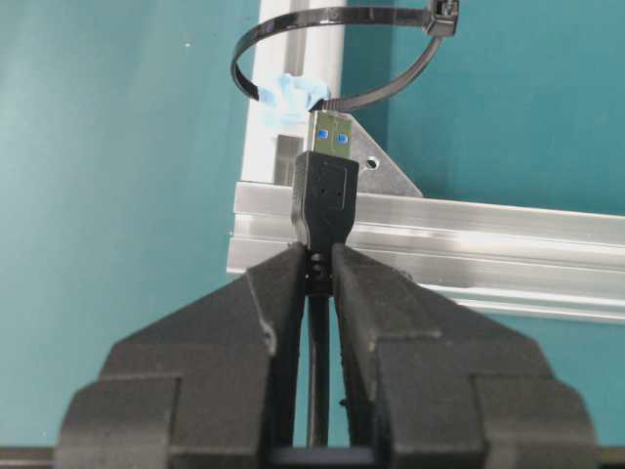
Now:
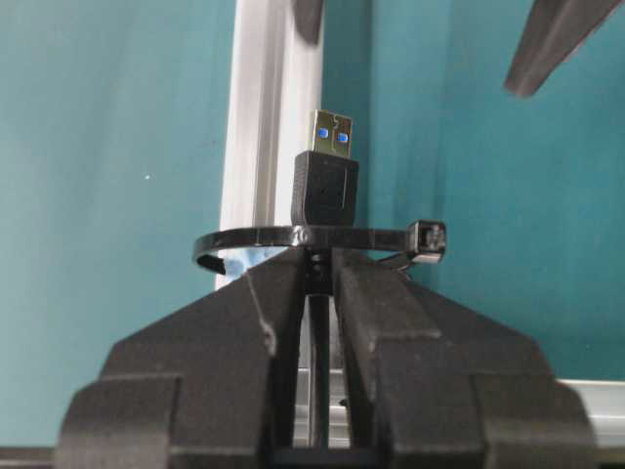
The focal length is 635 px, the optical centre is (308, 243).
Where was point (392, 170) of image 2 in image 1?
[412, 48]
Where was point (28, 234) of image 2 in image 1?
[78, 89]
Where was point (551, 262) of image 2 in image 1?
[559, 133]
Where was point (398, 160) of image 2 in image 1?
[418, 40]
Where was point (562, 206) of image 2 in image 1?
[570, 85]
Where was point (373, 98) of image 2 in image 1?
out of view
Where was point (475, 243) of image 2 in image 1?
[487, 114]
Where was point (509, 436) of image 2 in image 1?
on the gripper
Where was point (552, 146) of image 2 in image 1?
[562, 33]
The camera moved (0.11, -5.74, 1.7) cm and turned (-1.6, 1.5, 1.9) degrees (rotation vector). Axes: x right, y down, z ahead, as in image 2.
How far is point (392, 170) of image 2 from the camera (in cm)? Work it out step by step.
Match in image 1: (412, 48)
Lens distortion: small
With the camera's turn undone = (412, 48) rotated by (1.6, -1.5, -1.9) degrees = (389, 26)
Parallax in y = 26 − 170 = -144 px
Pixels from centre = 26 − 243 = -217 px
Depth = (focal length × move down − pixels from centre × move ahead) / parallax = (635 × (-5.74) − (-217) × 1.7) / (-144) = (-3644.9 − (-368.9)) / (-144) = -3276 / (-144) = 22.8 cm
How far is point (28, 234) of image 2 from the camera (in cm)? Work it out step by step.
Match in image 1: (78, 89)
Lens distortion: small
With the camera's turn undone = (78, 89) rotated by (1.6, -1.5, -1.9) degrees = (52, 77)
Parallax in y = 77 − 234 = -157 px
Pixels from centre = 77 − 243 = -166 px
Depth = (focal length × move down − pixels from centre × move ahead) / parallax = (635 × (-5.74) − (-166) × 1.7) / (-157) = (-3644.9 − (-282.2)) / (-157) = -3362.7 / (-157) = 21.4 cm
